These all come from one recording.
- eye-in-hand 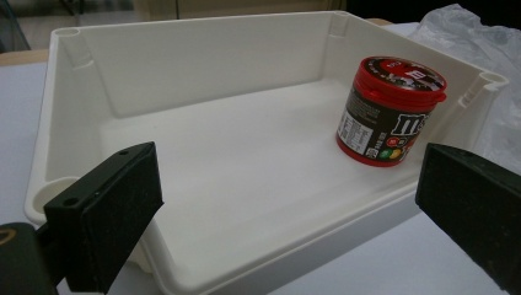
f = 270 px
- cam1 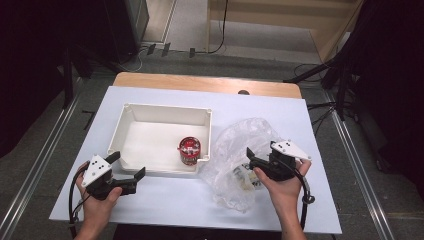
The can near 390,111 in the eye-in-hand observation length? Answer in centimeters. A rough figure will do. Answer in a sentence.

The physical length of the can near 390,111 in the eye-in-hand observation comes to roughly 9 centimeters.

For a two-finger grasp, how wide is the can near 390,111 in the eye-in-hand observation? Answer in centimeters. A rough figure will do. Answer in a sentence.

The can near 390,111 in the eye-in-hand observation is roughly 6 centimeters across.

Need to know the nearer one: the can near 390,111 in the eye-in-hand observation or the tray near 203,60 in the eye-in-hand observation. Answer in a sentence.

Of the tray near 203,60 in the eye-in-hand observation and the can near 390,111 in the eye-in-hand observation, the one nearer the lens is the can.

